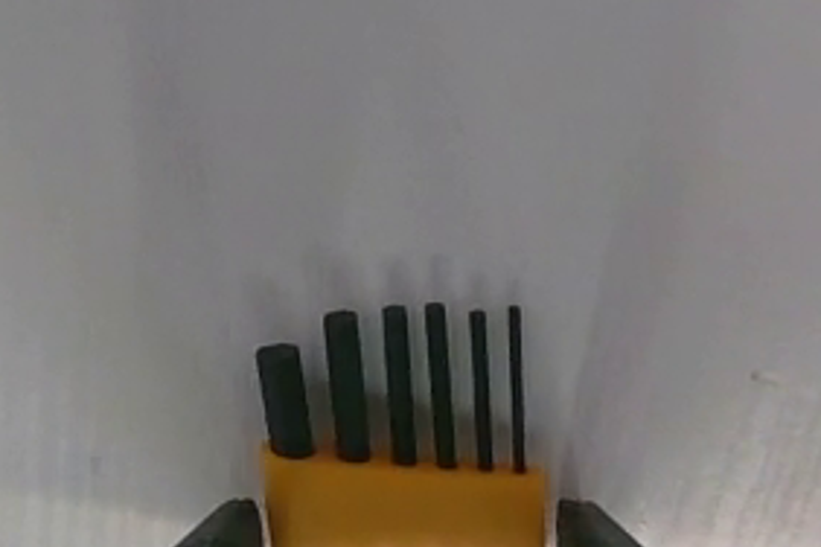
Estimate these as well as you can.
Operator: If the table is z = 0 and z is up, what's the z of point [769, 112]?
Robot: 0 mm
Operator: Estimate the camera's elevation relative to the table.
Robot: 130 mm
